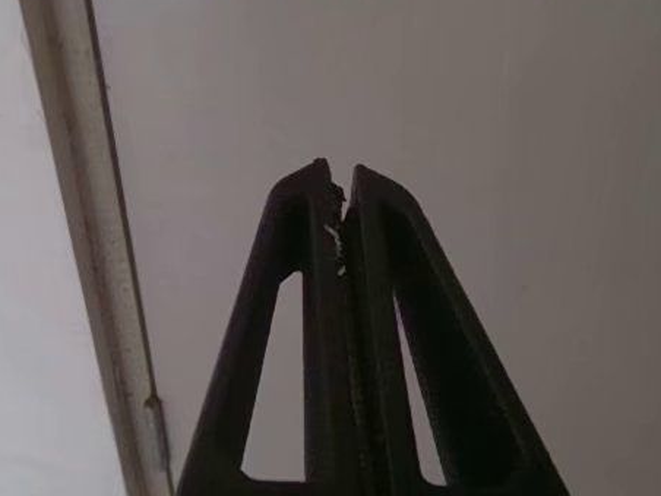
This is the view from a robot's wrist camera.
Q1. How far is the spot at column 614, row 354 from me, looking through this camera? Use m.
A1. 0.765 m

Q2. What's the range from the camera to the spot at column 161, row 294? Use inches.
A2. 30.1 in

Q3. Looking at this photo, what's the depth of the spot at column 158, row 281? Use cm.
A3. 75.3 cm

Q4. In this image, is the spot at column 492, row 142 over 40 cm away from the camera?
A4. yep

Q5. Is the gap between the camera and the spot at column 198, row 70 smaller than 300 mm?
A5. nope

